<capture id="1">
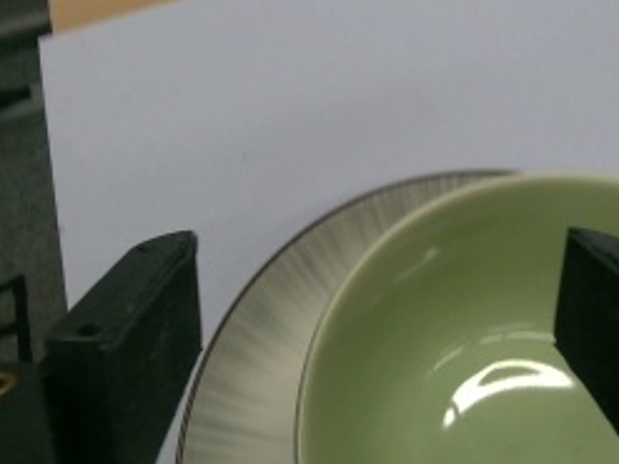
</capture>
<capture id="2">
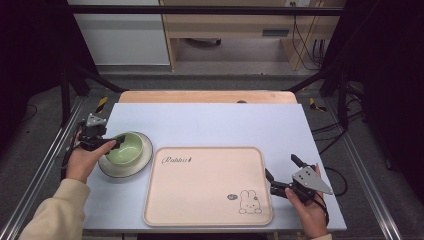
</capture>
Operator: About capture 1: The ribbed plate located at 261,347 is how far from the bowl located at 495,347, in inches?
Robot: 3.0 inches or so.
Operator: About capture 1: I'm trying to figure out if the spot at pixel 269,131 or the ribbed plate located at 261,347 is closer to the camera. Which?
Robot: The closer one is the ribbed plate located at 261,347.
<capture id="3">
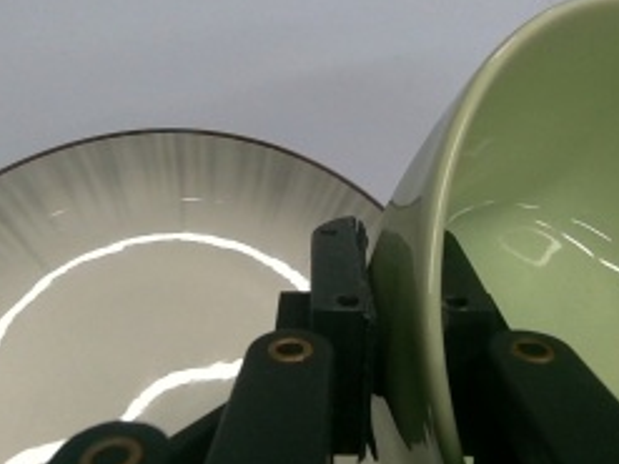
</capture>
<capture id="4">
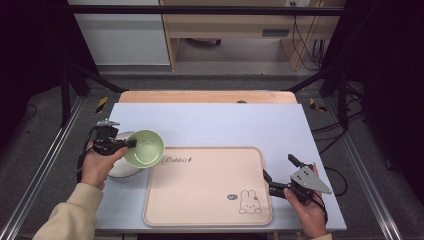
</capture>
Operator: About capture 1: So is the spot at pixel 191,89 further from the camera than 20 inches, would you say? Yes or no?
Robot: no
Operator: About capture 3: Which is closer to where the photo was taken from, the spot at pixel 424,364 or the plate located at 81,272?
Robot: That would be the spot at pixel 424,364.
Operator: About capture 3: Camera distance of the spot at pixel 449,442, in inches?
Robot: 2.6 inches.
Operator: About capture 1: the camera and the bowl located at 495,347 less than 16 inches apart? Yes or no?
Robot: yes
